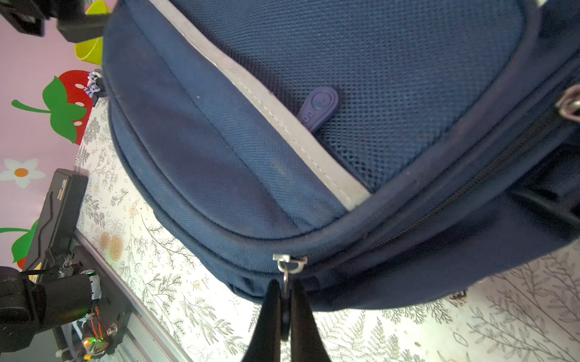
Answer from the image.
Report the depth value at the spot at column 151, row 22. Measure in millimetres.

Estimated at 136 mm.

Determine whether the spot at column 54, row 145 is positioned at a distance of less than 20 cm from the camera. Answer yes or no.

no

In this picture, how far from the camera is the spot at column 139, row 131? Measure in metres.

The camera is 0.116 m from the spot at column 139, row 131.

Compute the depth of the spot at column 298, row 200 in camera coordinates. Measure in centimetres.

Maybe 8.0 cm.

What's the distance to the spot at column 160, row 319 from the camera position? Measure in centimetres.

Maybe 27.3 cm.

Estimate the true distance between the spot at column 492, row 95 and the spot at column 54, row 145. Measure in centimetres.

The distance is about 72.9 cm.

